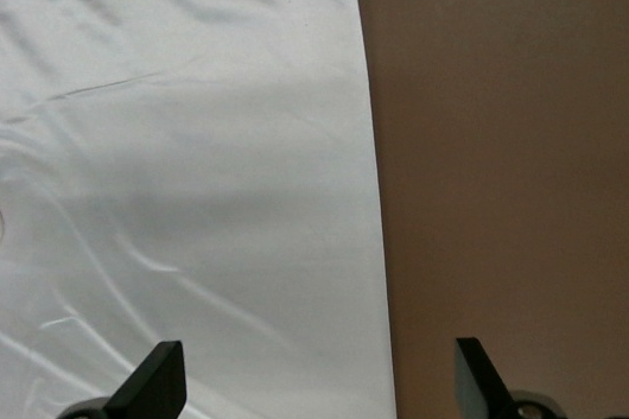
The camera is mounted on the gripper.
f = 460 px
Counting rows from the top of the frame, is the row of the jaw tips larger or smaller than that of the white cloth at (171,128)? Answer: larger
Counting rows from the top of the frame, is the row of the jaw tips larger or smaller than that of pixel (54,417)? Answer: smaller
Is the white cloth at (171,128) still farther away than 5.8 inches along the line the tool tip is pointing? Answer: yes
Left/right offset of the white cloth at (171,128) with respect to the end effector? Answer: 6.3 inches to the left
